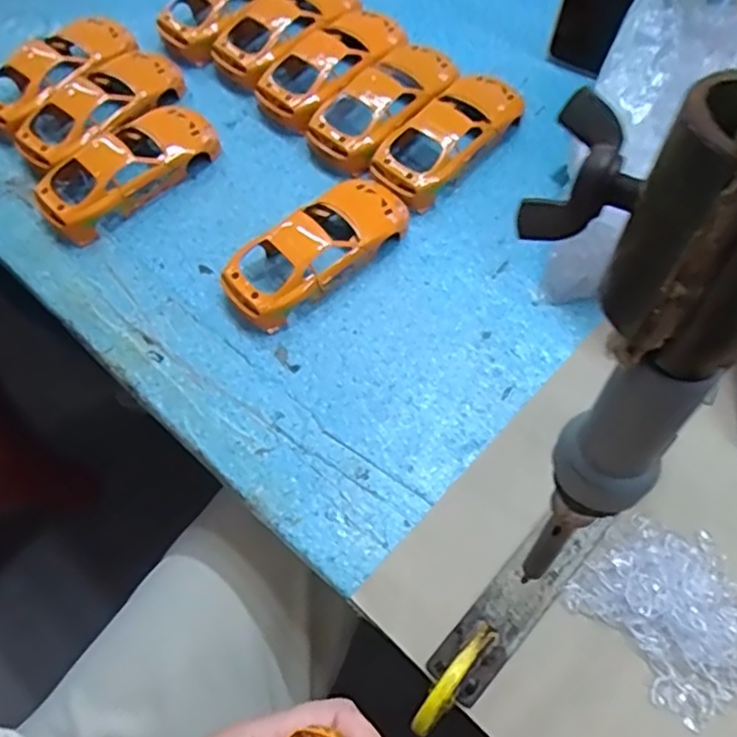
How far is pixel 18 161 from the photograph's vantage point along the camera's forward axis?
1.577ft

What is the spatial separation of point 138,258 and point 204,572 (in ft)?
0.71

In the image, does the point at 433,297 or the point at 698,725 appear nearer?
the point at 698,725

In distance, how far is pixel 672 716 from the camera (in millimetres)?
310

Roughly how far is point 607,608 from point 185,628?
10.31 inches

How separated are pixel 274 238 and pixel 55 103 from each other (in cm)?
20.8

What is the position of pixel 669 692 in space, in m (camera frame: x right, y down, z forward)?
(0.145, 0.156, 0.312)

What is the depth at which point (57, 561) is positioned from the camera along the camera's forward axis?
1.11 meters

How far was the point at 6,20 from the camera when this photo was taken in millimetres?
548

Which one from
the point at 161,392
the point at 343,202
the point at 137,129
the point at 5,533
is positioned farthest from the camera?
the point at 5,533

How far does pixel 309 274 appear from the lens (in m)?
0.41

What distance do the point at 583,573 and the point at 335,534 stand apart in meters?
0.13

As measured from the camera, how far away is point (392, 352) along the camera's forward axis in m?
0.41

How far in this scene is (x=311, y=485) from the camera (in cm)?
36.8

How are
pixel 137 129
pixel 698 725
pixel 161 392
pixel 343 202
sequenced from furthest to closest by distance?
pixel 137 129 > pixel 343 202 > pixel 161 392 > pixel 698 725

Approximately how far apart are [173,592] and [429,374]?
226 millimetres

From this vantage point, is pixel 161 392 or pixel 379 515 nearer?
pixel 379 515

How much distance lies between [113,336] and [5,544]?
812 millimetres

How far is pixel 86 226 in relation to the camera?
0.44 meters

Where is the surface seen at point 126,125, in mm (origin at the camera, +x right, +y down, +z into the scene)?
(-175, -176, 480)

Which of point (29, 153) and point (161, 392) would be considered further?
point (29, 153)

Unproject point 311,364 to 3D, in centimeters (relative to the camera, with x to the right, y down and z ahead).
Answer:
(-3.5, -0.2, 40.4)

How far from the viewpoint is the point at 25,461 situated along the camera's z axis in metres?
0.96
